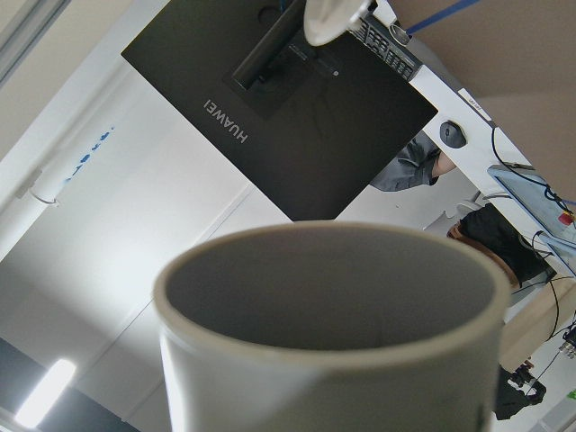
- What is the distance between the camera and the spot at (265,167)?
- 0.750 m
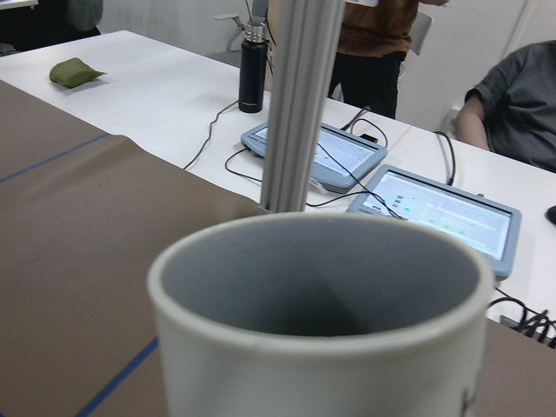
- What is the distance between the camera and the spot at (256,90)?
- 1.089 m
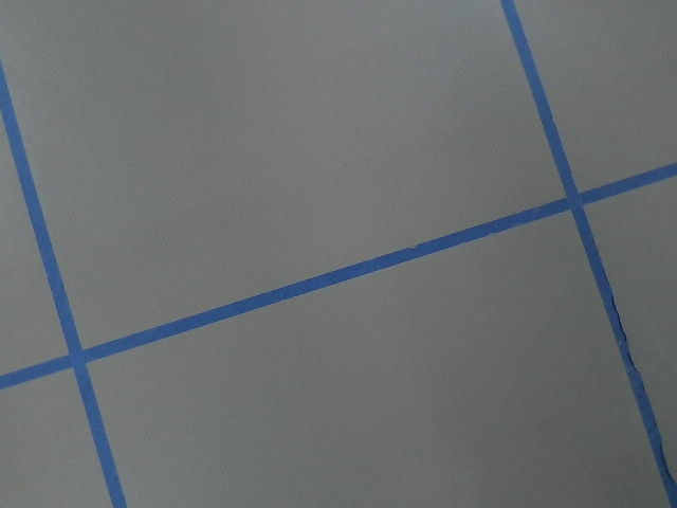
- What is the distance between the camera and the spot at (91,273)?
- 0.376 m
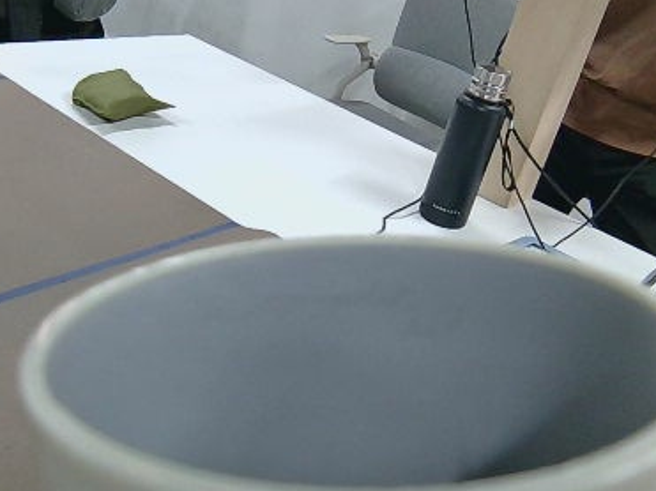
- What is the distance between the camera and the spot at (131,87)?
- 1.245 m
